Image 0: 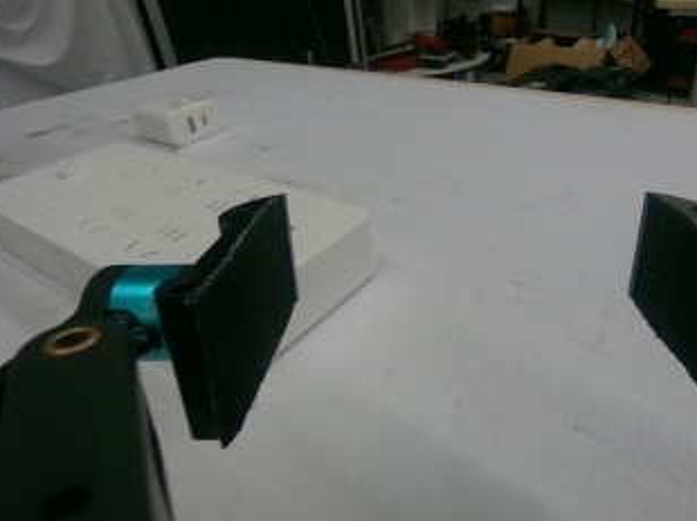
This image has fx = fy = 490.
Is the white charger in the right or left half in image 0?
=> left
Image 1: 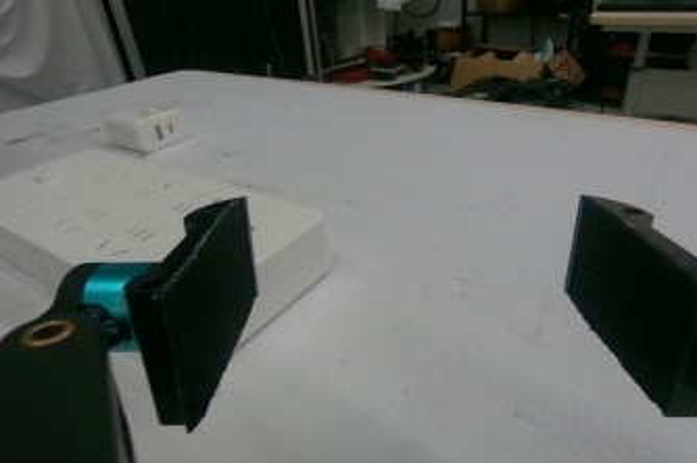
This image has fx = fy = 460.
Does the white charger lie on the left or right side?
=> left
